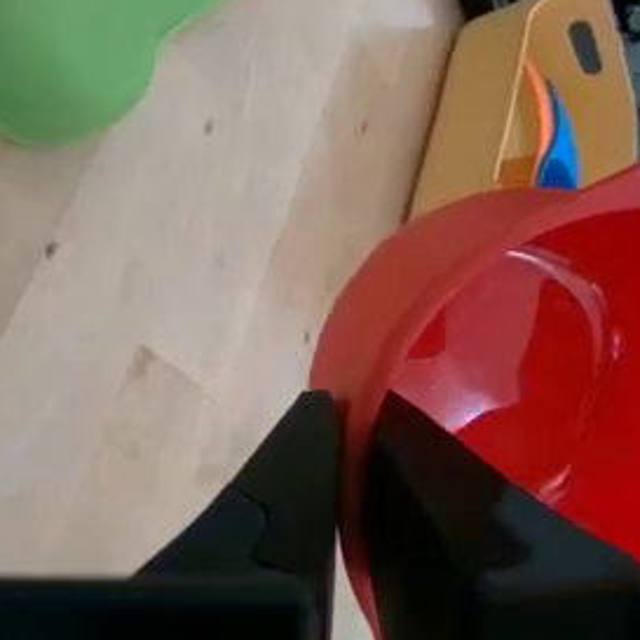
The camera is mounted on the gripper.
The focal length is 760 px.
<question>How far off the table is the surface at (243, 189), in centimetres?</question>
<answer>approx. 0.0 cm</answer>
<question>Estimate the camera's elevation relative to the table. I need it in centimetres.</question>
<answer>approx. 17.7 cm</answer>
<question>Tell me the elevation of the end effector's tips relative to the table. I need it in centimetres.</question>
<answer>approx. 12.1 cm</answer>
